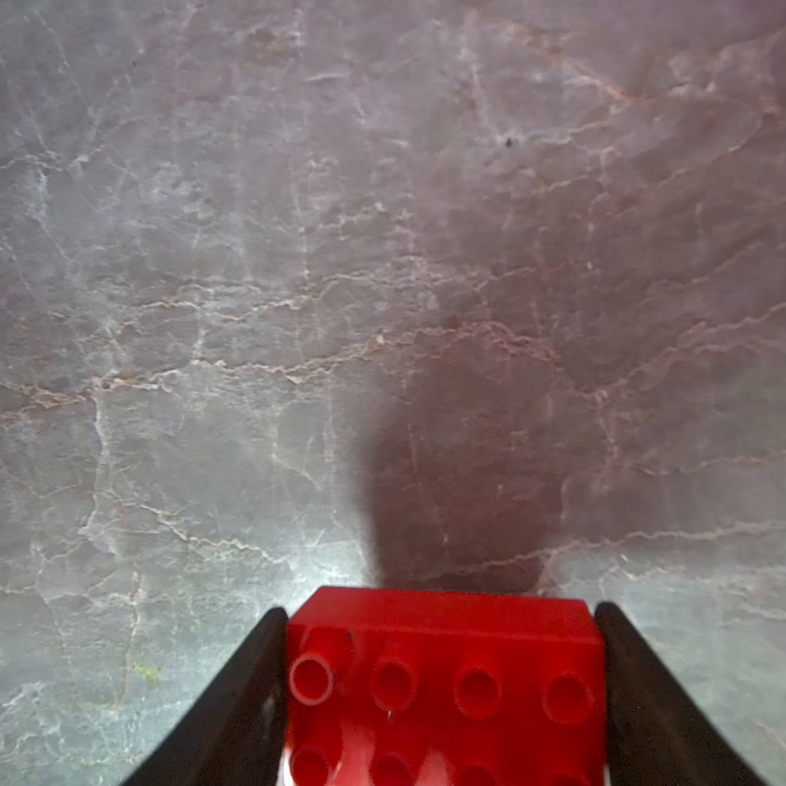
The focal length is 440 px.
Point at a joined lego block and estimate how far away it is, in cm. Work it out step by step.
Position in the image: (440, 689)
Endpoints: (287, 686), (604, 686)
Apparent size = 604 - 287 = 317 px
Actual size: about 5.8 cm
Distance = focal length * actual size / apparent size = 440 * 5.8 / 317 = 8.1 cm
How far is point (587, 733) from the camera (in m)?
0.080
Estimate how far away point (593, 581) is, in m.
0.123
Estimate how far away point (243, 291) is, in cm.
12.5
